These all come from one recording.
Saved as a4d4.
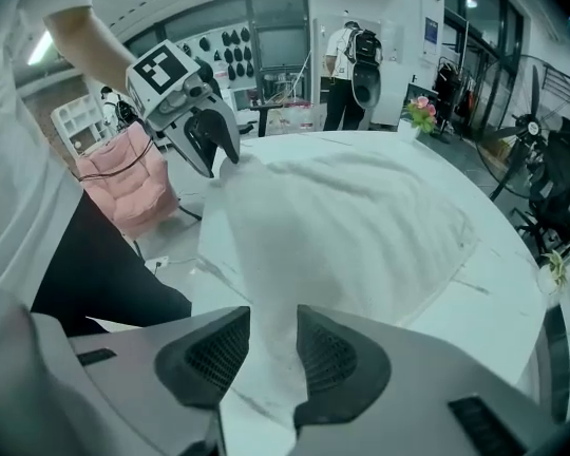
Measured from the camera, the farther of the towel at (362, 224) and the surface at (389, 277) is the towel at (362, 224).
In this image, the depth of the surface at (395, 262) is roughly 0.173 m.
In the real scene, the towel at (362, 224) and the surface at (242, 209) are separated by 0.176 m, point to point.
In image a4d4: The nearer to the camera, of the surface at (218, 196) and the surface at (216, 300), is the surface at (216, 300).
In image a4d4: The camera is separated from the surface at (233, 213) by 0.232 m.
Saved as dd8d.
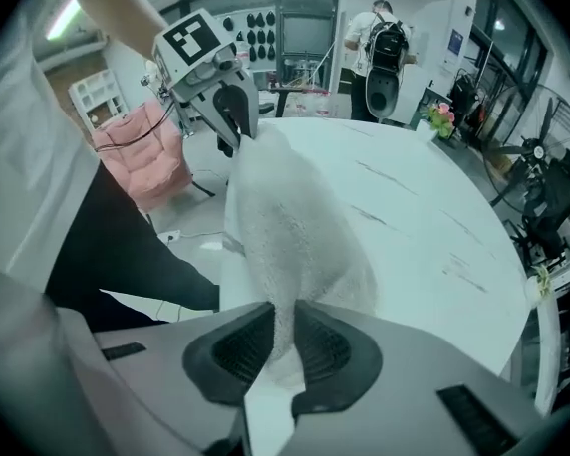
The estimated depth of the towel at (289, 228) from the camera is 0.144 m.
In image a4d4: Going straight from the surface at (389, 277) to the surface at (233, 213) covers 0.222 m.
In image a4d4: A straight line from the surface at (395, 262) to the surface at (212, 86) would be 1.364 m long.
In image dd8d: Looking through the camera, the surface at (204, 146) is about 1.787 m away.
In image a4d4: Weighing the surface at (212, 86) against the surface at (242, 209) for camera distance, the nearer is the surface at (242, 209).
